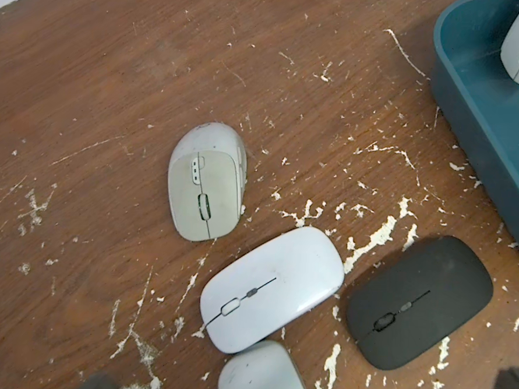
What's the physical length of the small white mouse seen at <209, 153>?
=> 3.7 inches.
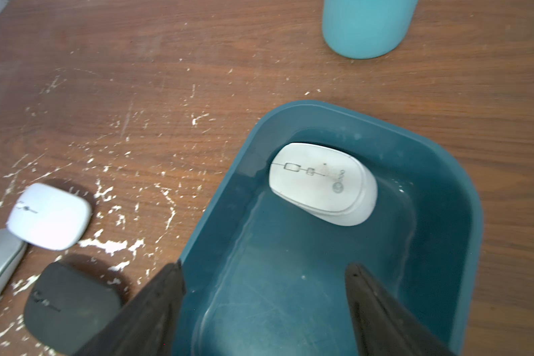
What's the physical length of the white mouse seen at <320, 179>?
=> 3.8 inches.
